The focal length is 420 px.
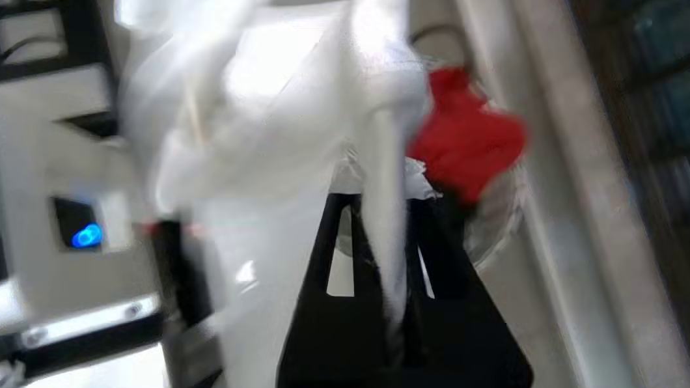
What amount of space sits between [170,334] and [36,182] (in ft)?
0.850

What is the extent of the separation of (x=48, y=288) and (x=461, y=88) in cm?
61.6

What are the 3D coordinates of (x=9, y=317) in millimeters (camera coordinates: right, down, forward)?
(-188, 69, 235)

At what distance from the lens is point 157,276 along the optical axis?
1.626 ft

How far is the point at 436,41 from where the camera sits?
1082 mm

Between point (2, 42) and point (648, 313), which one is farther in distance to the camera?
point (648, 313)

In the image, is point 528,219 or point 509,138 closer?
point 509,138

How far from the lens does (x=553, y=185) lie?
0.868 meters

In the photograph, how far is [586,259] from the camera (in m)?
0.844

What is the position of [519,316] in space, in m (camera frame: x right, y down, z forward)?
(0.414, 0.289, 1.009)

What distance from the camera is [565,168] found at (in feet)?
2.624

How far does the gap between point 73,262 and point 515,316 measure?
0.956 m

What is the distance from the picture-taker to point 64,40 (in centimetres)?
48.3

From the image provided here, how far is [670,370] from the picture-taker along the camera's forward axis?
74.3 centimetres

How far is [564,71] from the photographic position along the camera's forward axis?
80.7 centimetres

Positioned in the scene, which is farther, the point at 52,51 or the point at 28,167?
the point at 52,51

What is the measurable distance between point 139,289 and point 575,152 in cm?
75.3

